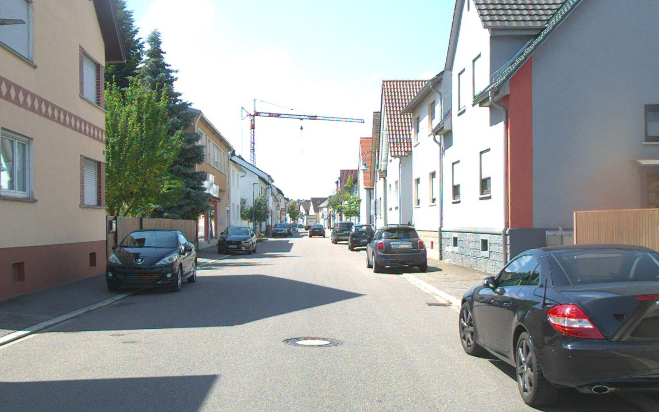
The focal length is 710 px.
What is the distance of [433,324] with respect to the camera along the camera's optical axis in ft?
36.4

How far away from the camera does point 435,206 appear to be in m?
29.5

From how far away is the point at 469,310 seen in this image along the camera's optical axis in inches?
338

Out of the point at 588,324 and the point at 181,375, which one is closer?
the point at 588,324

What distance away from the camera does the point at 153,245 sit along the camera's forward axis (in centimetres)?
1680

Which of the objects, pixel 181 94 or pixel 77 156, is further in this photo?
pixel 181 94

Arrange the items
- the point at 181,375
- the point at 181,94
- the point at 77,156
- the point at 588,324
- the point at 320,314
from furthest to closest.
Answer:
the point at 181,94 > the point at 77,156 > the point at 320,314 > the point at 181,375 > the point at 588,324

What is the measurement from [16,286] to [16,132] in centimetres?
299

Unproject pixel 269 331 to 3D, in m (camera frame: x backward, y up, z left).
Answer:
(-9.87, -1.67, 0.84)

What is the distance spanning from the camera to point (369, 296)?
15250 millimetres

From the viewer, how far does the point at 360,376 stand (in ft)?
23.3

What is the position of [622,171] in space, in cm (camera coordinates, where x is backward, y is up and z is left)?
(-1885, 87, -771)

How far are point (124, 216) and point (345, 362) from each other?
71.1 feet

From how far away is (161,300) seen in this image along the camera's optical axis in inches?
585

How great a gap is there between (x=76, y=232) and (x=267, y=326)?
9.94 m

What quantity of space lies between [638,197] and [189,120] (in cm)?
2217

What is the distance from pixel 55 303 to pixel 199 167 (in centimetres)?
2899

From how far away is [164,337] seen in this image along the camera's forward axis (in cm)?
952

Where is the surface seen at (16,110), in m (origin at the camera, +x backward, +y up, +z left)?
(-14.31, 1.86, 6.37)

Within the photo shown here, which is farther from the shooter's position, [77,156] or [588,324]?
[77,156]

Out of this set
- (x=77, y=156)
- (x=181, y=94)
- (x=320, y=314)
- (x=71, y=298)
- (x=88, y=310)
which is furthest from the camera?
(x=181, y=94)

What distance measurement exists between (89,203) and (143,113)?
7.91 metres

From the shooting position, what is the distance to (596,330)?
554cm
